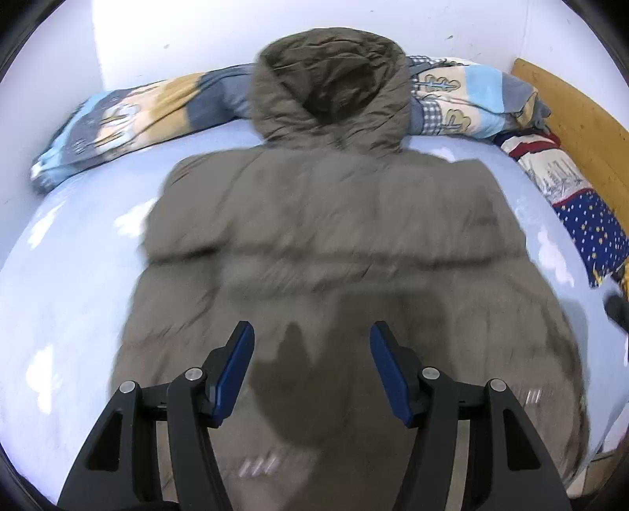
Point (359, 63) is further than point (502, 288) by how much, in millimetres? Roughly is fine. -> 96 mm
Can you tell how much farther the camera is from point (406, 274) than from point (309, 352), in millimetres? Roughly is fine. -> 43 mm
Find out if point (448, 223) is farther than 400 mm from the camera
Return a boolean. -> false
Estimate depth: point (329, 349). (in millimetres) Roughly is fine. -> 170 mm
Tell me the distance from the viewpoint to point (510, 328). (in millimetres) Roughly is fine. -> 177 mm
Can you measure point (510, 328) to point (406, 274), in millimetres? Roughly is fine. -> 132 mm
